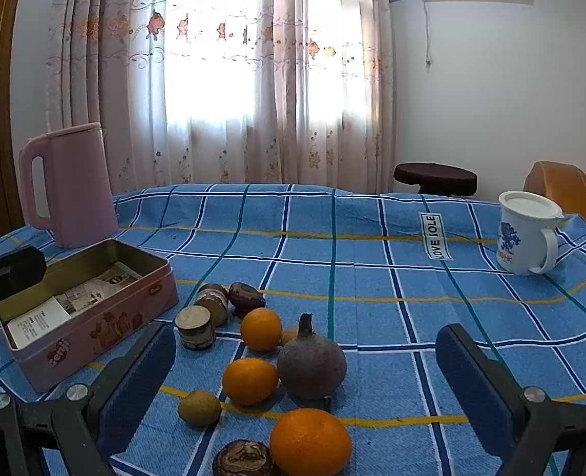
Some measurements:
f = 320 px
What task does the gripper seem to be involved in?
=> picking up fruit
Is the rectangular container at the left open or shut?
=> open
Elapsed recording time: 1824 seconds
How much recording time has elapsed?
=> 1824 seconds
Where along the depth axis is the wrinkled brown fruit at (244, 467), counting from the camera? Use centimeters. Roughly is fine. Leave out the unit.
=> 14
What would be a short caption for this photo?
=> Gripper over assorted fruit on a table
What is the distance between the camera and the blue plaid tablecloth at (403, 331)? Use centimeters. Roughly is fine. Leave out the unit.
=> 27
